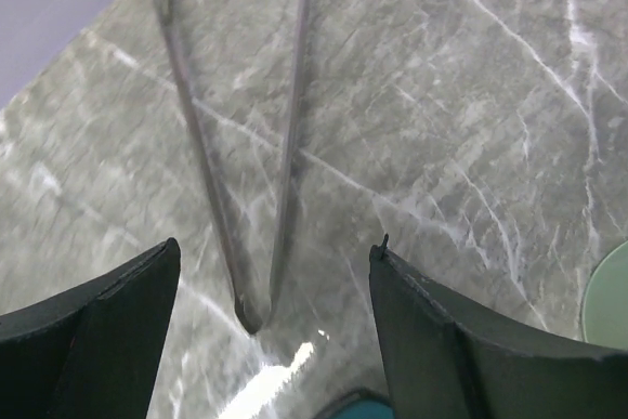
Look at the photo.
fingertips → the green lid (m): 0.185
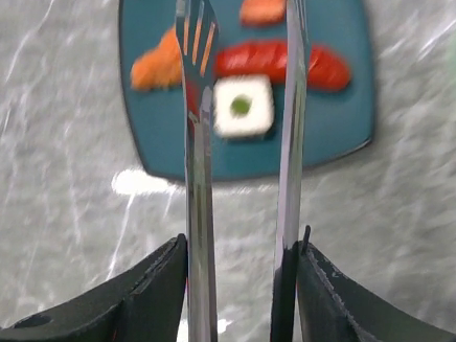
fingertips → the teal plate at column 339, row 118 (m): 0.173
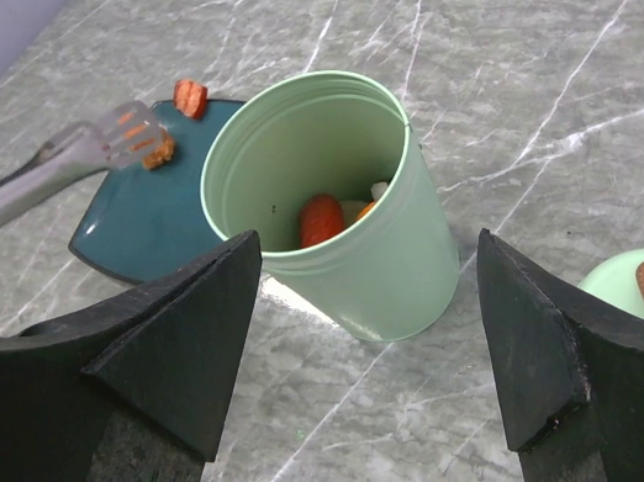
fingertips → the dark teal plate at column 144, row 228 (m): 0.343
